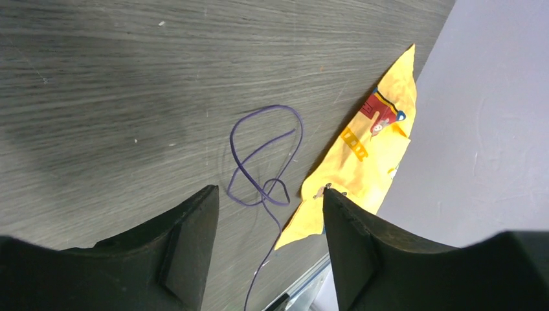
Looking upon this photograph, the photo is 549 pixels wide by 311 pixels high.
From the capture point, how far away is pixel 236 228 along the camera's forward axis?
0.860ft

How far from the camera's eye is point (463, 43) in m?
0.41

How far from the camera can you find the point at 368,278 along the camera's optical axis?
0.08m

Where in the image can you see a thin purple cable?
(263,162)

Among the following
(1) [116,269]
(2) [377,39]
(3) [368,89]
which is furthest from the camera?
(3) [368,89]

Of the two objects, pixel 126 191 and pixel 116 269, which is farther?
pixel 126 191

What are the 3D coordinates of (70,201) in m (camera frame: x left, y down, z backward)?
(0.097, 0.021, -0.132)

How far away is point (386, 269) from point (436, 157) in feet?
1.62

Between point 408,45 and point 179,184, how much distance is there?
0.31m

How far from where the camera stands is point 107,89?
0.388ft

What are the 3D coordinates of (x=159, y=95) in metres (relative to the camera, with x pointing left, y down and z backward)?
(0.057, -0.030, -0.138)

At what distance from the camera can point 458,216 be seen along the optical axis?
0.49m

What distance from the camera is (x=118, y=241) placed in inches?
2.93

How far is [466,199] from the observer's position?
18.57 inches

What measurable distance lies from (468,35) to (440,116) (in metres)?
0.12

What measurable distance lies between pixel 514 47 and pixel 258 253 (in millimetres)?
443

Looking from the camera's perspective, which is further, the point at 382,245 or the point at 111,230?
the point at 111,230

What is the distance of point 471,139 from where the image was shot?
0.44 meters
